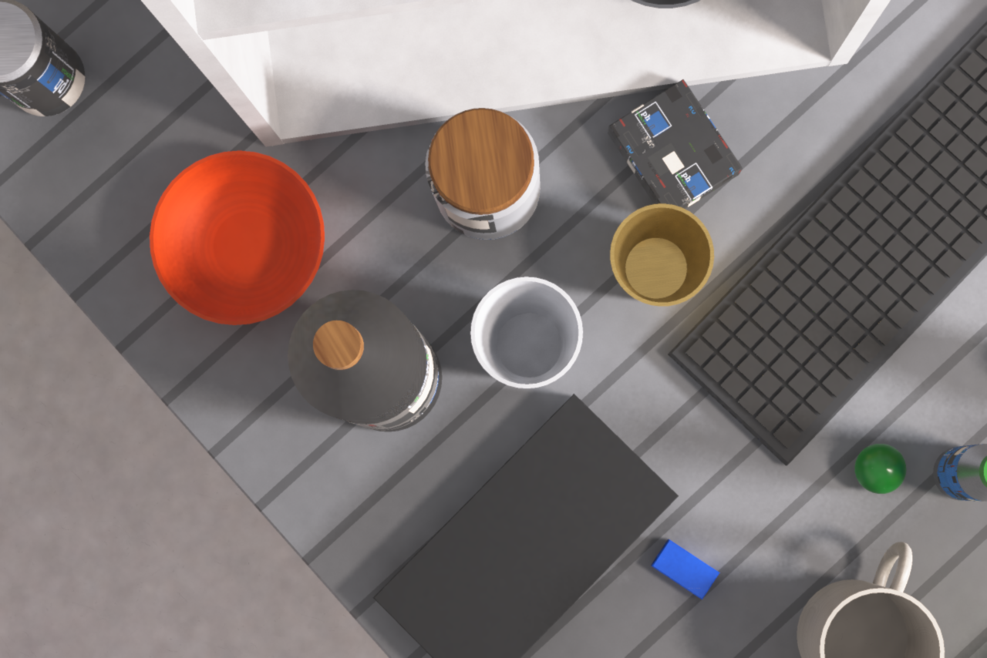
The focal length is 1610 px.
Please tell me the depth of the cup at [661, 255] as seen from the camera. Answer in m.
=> About 1.31 metres.
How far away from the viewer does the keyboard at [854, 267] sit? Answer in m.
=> About 1.29 metres.
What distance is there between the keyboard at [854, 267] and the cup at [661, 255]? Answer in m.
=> About 0.15 metres.
